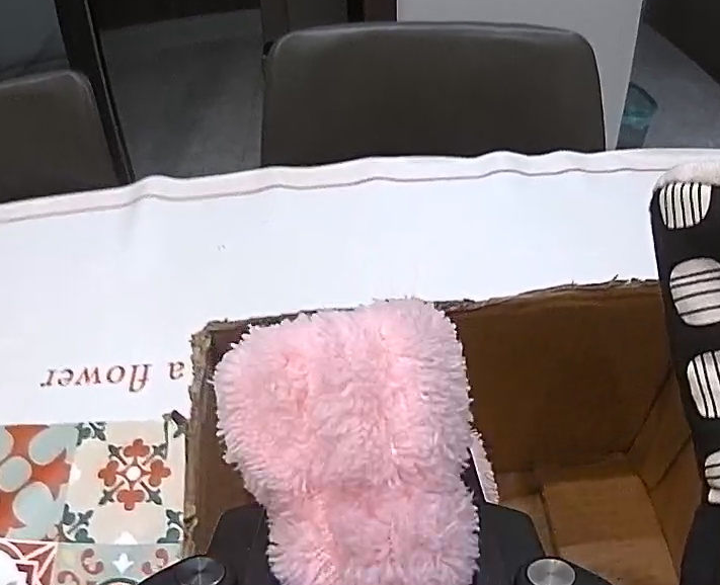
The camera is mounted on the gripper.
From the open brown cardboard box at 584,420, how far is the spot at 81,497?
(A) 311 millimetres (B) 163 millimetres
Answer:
A
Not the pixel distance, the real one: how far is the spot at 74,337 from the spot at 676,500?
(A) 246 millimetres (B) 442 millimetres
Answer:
B
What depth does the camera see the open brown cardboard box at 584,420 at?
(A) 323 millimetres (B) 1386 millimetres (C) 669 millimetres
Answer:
A
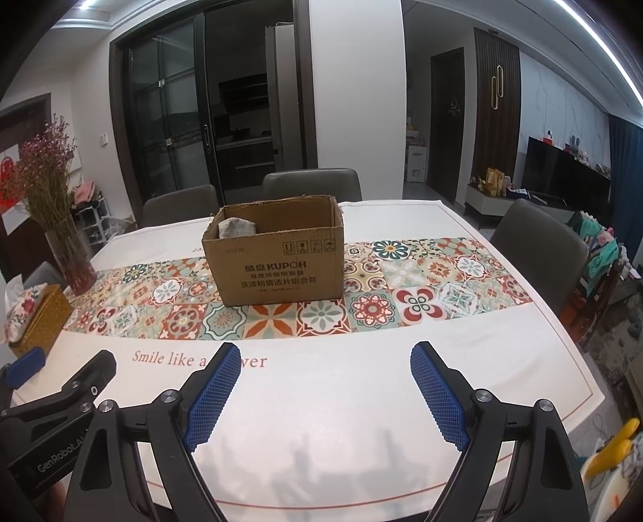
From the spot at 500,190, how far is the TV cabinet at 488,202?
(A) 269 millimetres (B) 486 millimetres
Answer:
A
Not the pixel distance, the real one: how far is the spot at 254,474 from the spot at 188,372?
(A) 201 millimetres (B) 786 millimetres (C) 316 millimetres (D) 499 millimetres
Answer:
A
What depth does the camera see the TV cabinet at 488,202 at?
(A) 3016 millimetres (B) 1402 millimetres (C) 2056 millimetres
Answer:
C
